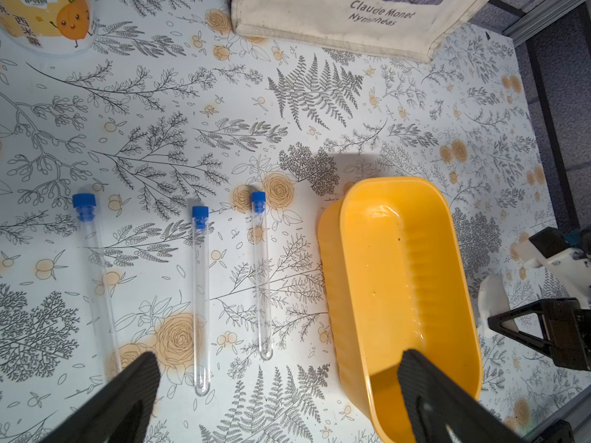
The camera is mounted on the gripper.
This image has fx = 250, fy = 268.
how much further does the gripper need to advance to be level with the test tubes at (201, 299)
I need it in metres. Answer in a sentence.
The forward distance from the fingertips along the gripper's axis to the test tubes at (201, 299) is 0.116 metres.
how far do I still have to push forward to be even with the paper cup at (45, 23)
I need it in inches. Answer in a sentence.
Only counting the approach direction, the paper cup at (45, 23) is forward of the fingertip plane by 7.0 inches.
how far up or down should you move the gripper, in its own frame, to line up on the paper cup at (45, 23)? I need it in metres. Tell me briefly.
The gripper should go 0.129 metres up.
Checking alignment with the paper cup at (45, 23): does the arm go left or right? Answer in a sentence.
Measured against the claw, the paper cup at (45, 23) lies left.
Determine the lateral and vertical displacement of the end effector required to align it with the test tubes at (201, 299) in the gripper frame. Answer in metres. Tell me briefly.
Move 0.071 metres left and 0.081 metres down.
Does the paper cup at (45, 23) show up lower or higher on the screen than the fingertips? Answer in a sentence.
In the photo, the paper cup at (45, 23) appears higher than the fingertips.
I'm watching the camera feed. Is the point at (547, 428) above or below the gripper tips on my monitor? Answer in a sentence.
In the photo, the point at (547, 428) is below the gripper tips.
